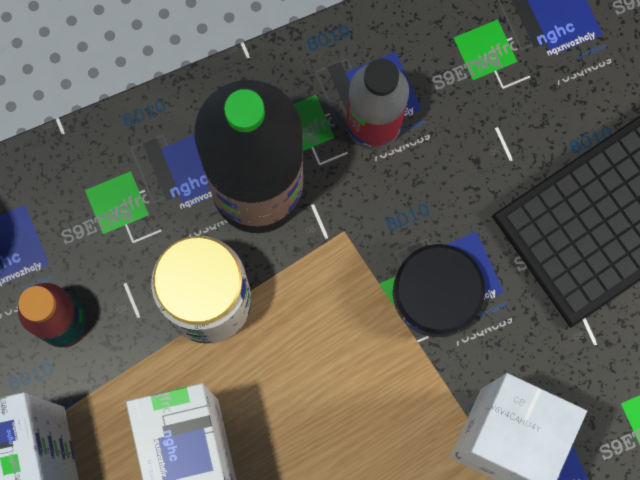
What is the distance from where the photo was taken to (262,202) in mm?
1327

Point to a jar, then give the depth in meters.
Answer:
(202, 289), 1.319 meters

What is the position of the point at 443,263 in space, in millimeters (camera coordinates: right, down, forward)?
(115, 22, 1438)

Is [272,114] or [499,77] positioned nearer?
[272,114]

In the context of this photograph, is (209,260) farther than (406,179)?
No

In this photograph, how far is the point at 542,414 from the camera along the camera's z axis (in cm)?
125.6

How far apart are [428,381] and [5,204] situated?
43.9 cm

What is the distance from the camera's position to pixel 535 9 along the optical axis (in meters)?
1.517

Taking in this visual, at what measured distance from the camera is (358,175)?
58.59 inches

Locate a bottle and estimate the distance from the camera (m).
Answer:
(52, 315), 1.330 m

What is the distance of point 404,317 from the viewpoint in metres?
1.435

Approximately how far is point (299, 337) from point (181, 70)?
0.938 feet

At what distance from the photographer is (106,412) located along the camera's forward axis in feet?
4.751

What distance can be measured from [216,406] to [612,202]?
1.389ft

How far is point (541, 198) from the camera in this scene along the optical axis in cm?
147.1

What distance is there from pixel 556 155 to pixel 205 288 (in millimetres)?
390

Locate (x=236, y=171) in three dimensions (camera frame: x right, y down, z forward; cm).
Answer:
(-6.7, -5.5, 123.7)

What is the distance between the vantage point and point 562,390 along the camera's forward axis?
145.6 cm
